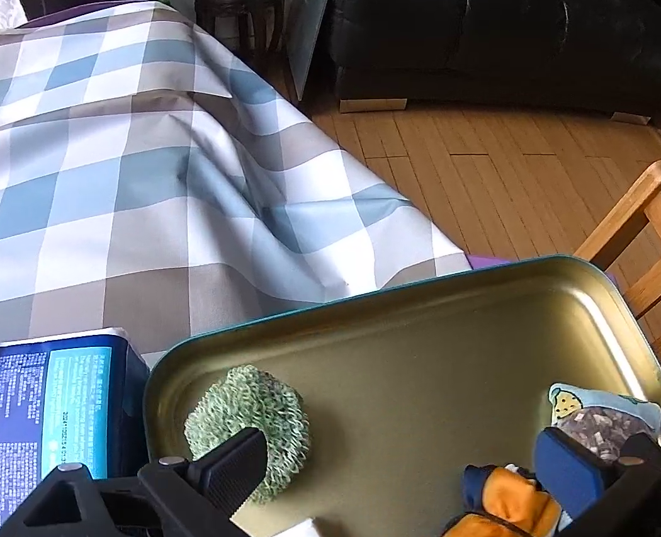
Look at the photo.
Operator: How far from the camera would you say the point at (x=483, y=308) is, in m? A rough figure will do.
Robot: 0.29
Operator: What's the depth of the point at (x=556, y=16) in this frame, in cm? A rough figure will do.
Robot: 82
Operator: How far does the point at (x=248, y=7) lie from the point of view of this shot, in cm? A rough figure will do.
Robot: 92
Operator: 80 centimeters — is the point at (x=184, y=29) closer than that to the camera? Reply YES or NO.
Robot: YES
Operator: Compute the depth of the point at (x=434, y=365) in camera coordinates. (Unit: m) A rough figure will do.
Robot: 0.27
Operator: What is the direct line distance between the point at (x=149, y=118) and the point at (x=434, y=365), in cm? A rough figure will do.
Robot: 33
